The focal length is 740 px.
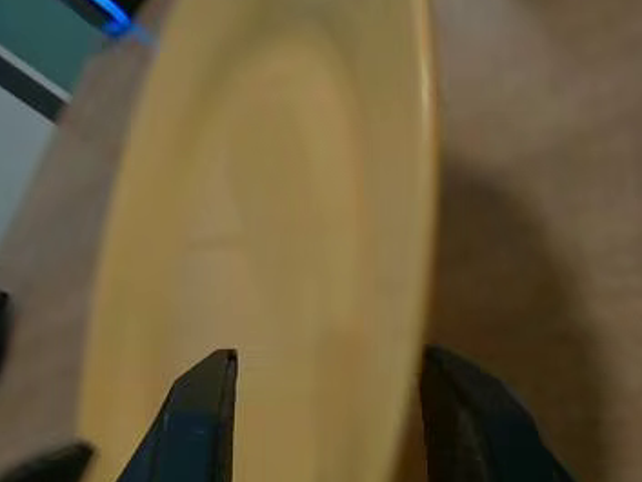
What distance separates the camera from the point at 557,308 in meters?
0.154

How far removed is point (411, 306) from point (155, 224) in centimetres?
17.8

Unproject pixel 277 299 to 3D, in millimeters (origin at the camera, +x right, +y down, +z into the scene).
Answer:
(-11, 14, 177)

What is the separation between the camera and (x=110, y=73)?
0.616 m

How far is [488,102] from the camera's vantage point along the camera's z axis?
20.4 cm

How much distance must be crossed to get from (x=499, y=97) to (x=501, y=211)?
1.48 inches

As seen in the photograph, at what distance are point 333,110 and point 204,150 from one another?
0.247 feet

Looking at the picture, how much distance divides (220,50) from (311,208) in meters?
0.071

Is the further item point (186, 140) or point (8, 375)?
point (8, 375)

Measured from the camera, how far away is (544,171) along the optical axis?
0.175 metres

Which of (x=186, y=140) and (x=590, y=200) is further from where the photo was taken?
(x=186, y=140)

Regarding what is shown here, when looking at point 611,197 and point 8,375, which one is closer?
point 611,197

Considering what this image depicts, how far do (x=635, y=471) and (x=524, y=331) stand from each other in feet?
0.122

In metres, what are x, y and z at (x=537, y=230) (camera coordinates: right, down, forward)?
(0.047, -0.002, 0.168)

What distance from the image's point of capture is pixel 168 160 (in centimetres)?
24.4

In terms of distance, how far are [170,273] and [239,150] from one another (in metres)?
0.050

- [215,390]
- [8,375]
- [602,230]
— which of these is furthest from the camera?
[8,375]

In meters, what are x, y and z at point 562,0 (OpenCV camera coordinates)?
(0.062, -0.062, 0.201)

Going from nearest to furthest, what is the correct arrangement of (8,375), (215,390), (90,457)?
(215,390)
(90,457)
(8,375)

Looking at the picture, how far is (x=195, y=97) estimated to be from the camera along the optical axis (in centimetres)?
23.0

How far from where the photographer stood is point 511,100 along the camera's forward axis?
0.196m

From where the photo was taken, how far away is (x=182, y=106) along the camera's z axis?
0.236 m

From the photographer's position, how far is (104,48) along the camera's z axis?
0.698 m
